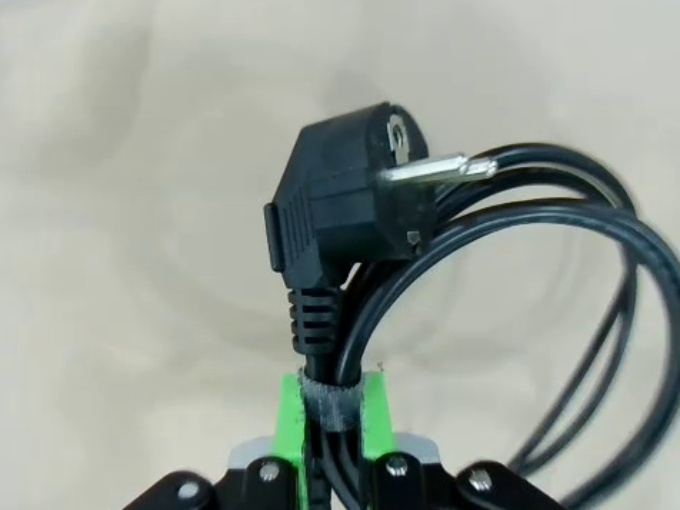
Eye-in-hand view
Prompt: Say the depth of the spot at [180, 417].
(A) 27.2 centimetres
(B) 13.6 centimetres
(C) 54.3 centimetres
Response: A

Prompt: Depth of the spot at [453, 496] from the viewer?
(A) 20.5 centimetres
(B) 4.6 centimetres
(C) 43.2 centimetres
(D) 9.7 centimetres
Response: D

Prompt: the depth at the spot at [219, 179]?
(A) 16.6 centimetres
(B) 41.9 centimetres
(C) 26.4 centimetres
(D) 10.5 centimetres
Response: C

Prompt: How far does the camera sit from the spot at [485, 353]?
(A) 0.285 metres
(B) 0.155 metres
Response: A

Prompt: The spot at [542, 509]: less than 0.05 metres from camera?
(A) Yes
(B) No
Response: B

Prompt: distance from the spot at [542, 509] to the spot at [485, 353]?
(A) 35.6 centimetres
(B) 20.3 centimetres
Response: B

